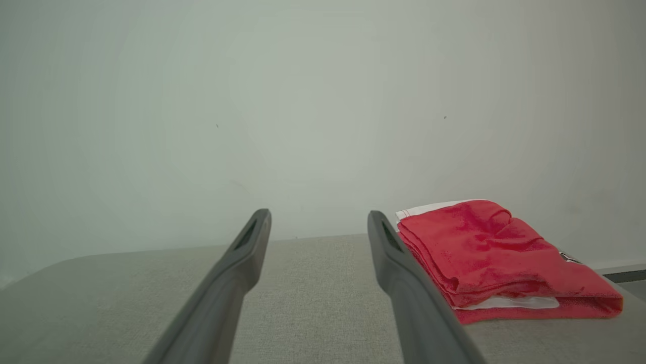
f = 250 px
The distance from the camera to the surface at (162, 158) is sixty-seven centimetres.
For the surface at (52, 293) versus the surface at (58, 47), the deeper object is the surface at (58, 47).
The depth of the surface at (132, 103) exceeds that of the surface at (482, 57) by eight centimetres.
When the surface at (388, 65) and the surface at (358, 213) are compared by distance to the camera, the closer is the surface at (388, 65).
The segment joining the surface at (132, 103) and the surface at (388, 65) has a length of sixty-five centimetres.
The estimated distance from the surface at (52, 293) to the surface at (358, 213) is sixty-seven centimetres.
